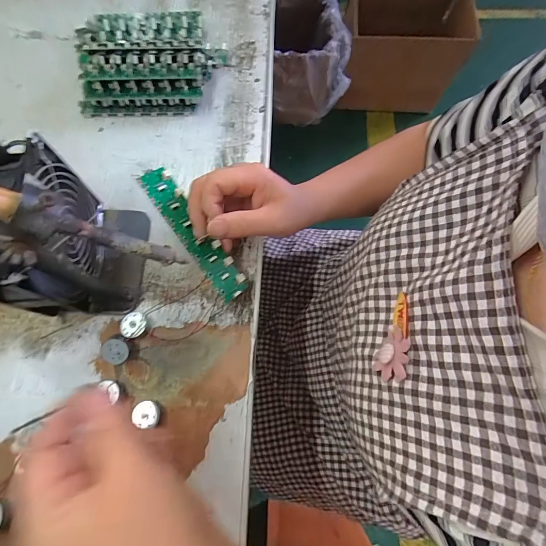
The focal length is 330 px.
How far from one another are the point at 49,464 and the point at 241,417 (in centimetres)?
15.3

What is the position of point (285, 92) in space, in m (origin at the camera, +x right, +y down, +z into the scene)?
(0.037, -0.575, 1.018)

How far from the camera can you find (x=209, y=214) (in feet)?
0.915

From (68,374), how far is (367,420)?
261mm

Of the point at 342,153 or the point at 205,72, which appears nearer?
the point at 205,72

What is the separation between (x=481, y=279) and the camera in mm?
195

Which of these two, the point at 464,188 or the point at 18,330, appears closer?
the point at 464,188

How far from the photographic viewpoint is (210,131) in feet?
1.241

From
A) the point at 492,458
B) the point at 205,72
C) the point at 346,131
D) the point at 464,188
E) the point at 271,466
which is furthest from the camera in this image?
the point at 346,131

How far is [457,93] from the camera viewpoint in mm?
1425

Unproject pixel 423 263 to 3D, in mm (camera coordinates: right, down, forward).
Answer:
(112, -8, 253)

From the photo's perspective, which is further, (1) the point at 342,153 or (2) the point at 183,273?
(1) the point at 342,153

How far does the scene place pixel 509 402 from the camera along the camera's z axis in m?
0.180

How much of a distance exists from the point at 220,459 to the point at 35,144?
0.290m

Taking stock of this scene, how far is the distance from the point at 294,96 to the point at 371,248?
2.948 feet

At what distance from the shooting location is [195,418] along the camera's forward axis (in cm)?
29.7

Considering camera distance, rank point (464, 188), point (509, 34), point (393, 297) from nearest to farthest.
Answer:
1. point (464, 188)
2. point (393, 297)
3. point (509, 34)

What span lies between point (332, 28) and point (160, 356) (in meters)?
1.145

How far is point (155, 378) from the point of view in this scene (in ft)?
1.001

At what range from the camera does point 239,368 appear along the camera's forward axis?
1.015ft

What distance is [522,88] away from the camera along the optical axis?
0.790 ft

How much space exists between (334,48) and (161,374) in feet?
3.372

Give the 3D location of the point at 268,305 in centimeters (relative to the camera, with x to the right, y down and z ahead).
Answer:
(-1.0, 5.5, 57.4)
